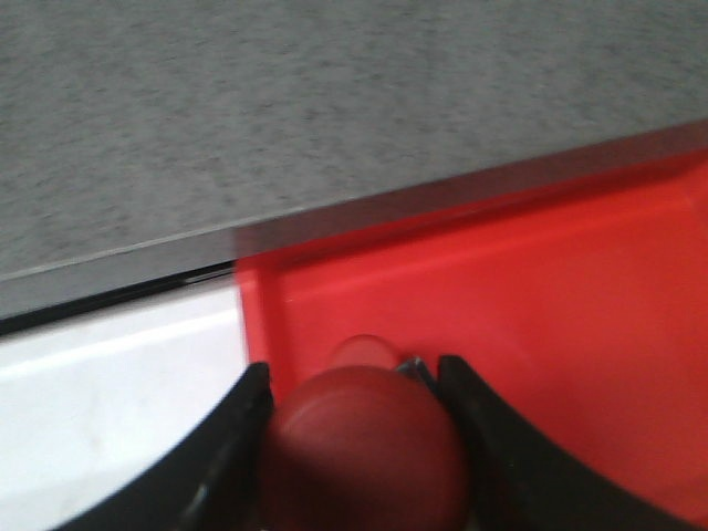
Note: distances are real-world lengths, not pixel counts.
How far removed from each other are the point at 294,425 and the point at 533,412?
0.276 metres

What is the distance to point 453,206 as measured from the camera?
1.082 feet

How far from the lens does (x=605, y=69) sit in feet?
1.042

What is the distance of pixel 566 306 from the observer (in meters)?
0.356

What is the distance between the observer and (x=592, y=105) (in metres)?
0.307

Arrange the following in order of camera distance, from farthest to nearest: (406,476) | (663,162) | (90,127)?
(663,162) → (90,127) → (406,476)

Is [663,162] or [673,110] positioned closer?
[673,110]

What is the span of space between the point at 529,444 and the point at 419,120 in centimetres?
25.4

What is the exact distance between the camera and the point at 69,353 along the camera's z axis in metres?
0.368

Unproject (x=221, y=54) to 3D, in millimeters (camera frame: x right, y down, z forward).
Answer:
(-80, -123, 341)

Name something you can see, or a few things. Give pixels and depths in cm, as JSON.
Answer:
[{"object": "red tray", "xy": [553, 321], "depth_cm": 35.3}, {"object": "red button", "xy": [365, 448], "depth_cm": 8.8}]

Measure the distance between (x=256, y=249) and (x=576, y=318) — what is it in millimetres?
208

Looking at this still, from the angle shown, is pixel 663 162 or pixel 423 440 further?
pixel 663 162

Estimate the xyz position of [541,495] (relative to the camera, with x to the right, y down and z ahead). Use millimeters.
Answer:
(23, 29, 66)

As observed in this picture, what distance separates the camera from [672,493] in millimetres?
301

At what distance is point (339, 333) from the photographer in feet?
1.181

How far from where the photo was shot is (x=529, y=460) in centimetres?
7.4

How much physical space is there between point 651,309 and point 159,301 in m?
0.324
